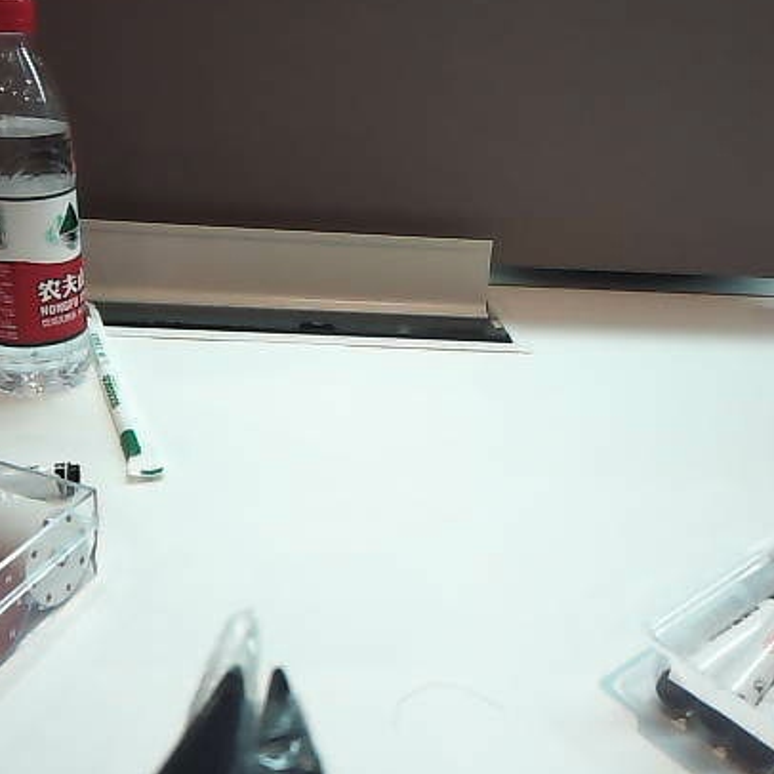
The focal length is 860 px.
<question>Where is the marker @ (140, 460) left-right relative to the gripper fingers, and how far? Round it.</question>
<answer>left by 10 centimetres</answer>
<question>Is the marker @ (140, 460) still farther away than 50 centimetres along the line the tool tip is pointing?</question>
<answer>no</answer>
